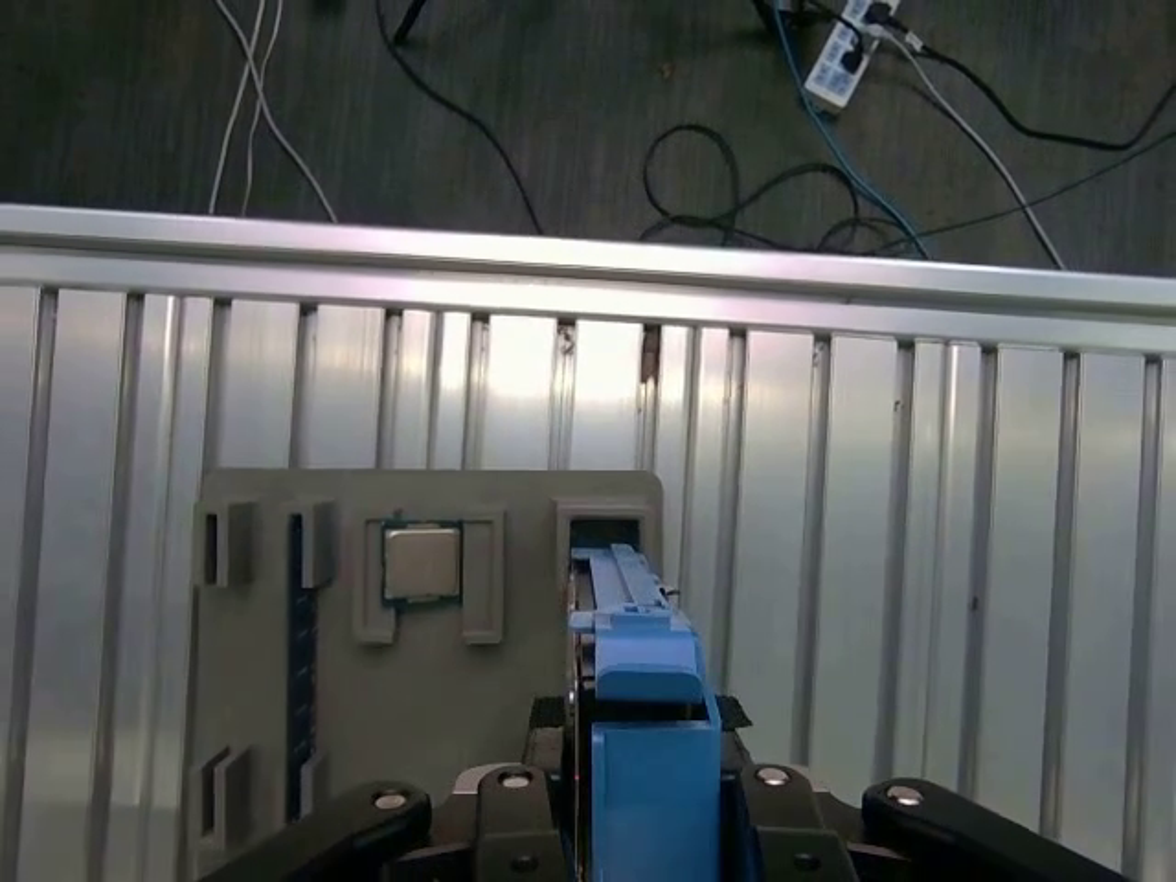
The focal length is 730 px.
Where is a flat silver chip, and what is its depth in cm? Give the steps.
Location: (423, 561)
Edge pixels: (421, 524), (421, 601)
Size in the image = 601 − 524 = 77 px
Real size ≈ 3.4 cm
Depth = focal length × real size / size in the image = 730 × 3.4 / 77 = 32.2 cm
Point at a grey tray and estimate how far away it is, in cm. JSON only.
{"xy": [366, 497], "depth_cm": 32.5}
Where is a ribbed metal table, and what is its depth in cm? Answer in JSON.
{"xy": [921, 550], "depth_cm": 34.1}
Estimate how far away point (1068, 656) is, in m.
0.341
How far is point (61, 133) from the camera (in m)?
1.192
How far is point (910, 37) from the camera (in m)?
1.185
